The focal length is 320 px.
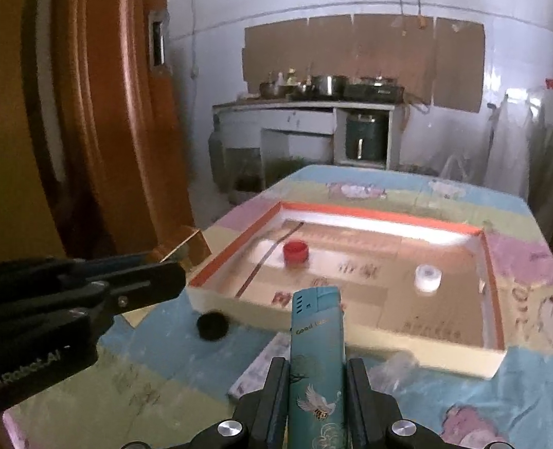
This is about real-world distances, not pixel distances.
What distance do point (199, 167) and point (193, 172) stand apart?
10.7 cm

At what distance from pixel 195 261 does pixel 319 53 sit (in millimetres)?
2355

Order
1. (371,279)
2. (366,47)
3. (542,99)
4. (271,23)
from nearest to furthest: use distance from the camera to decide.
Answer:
(371,279), (542,99), (366,47), (271,23)

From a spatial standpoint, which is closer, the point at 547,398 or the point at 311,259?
the point at 547,398

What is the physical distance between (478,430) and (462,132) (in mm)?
2129

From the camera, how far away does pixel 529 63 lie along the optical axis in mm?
1392

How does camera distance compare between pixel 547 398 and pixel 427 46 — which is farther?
pixel 427 46

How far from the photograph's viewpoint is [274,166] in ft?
7.271

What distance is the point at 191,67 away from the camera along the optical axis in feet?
8.756

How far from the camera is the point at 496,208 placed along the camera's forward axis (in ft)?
1.679

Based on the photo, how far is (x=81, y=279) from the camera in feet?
0.427

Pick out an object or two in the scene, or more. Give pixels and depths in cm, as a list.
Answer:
- red cap (296, 253): 36.6 cm
- small flat pack (256, 370): 23.1 cm
- teal lighter (317, 375): 10.6 cm
- white tape roll (427, 279): 29.7 cm
- black cap (213, 326): 28.4 cm
- box (493, 287): 25.7 cm

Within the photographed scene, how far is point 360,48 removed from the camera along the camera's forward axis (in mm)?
1944

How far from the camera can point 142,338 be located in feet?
0.940

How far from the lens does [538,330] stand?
226 millimetres

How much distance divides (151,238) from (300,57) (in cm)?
220.8

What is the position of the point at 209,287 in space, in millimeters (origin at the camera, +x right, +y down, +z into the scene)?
(-74, 67, 337)

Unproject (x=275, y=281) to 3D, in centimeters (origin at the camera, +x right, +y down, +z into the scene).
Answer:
(-0.1, 6.2, 34.5)
